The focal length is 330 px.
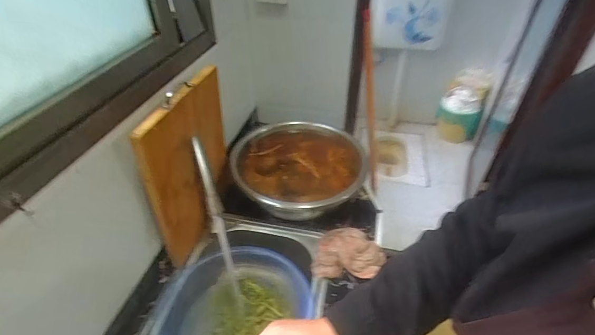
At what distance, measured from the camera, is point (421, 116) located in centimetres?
191.5

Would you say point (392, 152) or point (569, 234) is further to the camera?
point (392, 152)

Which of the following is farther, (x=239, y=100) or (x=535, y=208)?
(x=239, y=100)

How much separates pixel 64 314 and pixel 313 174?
0.572 metres

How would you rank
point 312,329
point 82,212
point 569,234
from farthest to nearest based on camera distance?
point 82,212 → point 312,329 → point 569,234

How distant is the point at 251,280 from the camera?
32.11 inches

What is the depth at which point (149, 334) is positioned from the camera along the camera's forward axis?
0.646 metres

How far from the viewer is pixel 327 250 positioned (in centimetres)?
75.1

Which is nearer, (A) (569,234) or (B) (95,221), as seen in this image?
(A) (569,234)

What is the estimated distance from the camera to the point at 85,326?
50.1 centimetres

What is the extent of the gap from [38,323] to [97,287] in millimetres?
95

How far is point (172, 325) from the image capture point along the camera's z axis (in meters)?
0.701

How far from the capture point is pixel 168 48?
0.651m

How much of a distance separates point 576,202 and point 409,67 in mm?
1513

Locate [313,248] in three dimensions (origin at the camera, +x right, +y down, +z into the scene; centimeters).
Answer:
(4.0, 20.1, 82.6)

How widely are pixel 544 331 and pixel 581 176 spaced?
9.3cm

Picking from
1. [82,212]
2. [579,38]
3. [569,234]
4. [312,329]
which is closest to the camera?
[569,234]

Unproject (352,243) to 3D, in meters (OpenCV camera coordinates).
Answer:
(0.124, 0.170, 0.747)

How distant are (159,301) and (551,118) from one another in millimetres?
729

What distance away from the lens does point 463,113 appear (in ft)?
5.934

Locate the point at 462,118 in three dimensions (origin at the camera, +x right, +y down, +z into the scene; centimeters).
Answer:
(94.0, -27.8, 189.8)

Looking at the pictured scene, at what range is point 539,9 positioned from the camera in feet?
3.415

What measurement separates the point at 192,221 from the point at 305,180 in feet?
0.946
